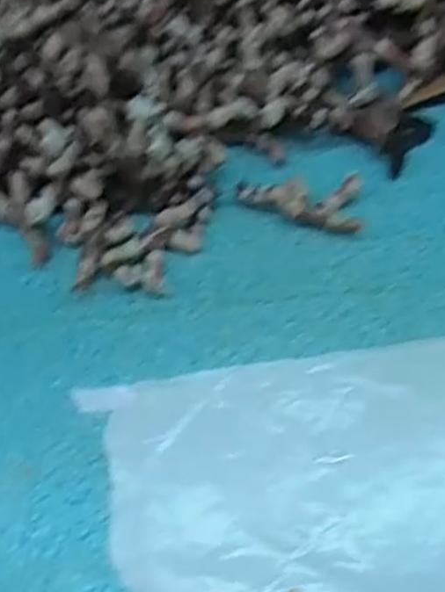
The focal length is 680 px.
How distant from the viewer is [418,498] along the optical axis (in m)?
0.29

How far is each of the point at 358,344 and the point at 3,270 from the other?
0.18m

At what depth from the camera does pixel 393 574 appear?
10.76 inches

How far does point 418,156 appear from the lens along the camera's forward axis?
0.36 meters

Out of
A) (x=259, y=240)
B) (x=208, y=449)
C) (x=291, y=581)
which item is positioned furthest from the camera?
(x=259, y=240)

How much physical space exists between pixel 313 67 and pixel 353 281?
113 millimetres

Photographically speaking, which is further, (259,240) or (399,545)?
(259,240)

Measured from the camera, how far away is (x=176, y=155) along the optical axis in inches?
13.20

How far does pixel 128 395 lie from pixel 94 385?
18 millimetres

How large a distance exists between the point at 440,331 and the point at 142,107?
0.561ft

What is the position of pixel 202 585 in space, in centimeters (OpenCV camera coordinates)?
(-0.9, 12.3, 28.0)

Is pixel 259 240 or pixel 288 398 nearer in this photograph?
pixel 288 398

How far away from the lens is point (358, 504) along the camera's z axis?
28.9cm

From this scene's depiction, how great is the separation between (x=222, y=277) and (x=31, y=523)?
0.14m

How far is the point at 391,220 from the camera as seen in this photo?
1.146 ft

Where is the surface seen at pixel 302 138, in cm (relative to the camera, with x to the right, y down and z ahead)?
(4.4, -8.3, 37.6)

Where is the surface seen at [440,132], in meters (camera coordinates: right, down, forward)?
(0.117, -0.087, 0.369)

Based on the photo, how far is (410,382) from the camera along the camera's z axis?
31.0 centimetres

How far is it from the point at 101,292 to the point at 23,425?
0.07 m

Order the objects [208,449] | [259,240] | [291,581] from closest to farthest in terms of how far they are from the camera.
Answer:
[291,581] → [208,449] → [259,240]

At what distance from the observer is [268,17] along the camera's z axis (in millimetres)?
371

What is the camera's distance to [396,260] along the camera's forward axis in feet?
1.12

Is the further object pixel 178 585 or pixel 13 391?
pixel 13 391
